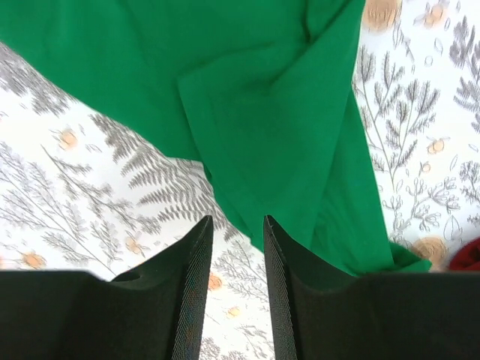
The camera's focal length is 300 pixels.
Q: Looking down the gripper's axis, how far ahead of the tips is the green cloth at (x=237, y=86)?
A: 109 mm or so.
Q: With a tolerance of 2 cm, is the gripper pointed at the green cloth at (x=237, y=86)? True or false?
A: True.
